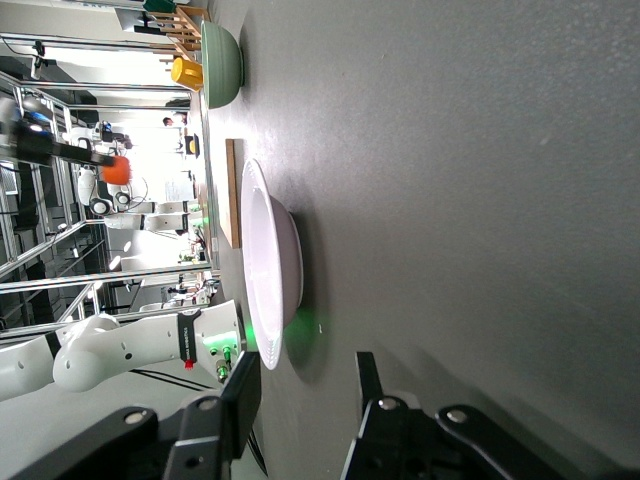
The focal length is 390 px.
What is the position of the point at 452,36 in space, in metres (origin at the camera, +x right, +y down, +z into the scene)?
(0.049, -0.077, 0.145)

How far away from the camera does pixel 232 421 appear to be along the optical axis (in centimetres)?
12.6

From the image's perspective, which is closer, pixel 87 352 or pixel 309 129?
pixel 309 129

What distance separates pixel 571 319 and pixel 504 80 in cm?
7.6

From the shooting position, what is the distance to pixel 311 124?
312 millimetres

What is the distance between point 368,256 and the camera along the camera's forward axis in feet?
0.764

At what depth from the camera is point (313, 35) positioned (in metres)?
0.289

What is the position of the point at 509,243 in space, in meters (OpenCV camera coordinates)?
(0.062, 0.001, 0.127)

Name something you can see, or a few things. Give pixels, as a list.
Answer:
- plate (272,262)

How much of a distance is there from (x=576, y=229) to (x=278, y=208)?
27.1 cm

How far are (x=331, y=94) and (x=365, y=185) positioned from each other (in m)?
0.080

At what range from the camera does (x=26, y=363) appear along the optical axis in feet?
2.637

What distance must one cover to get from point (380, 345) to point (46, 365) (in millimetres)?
908

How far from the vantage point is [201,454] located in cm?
8.8

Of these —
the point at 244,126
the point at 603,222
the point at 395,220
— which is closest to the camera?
the point at 603,222

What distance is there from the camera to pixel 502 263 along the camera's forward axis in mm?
131

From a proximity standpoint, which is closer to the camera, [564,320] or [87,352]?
[564,320]

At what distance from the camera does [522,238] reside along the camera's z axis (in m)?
0.122
